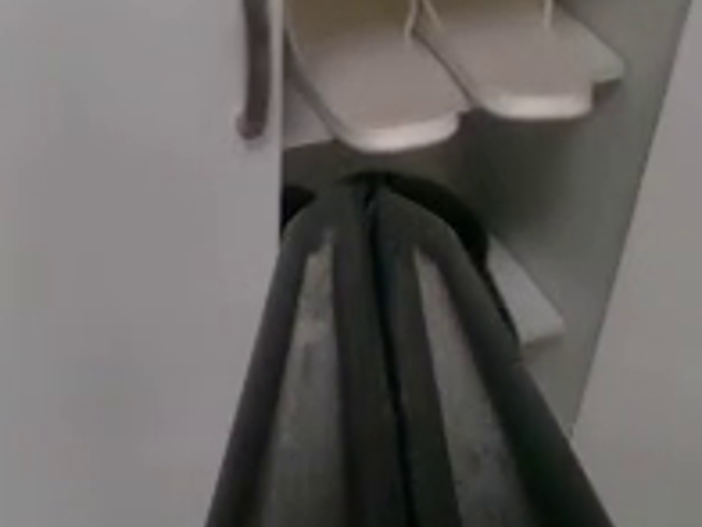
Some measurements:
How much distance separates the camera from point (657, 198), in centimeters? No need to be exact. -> 57 centimeters from the camera.
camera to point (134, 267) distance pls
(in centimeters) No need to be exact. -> Approximately 45 centimeters.
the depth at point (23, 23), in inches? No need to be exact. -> The depth is 14 inches.
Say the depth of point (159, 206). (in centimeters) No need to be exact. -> Close to 44 centimeters.
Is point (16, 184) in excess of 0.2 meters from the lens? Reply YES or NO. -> YES.
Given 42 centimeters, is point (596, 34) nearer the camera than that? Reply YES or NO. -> NO.
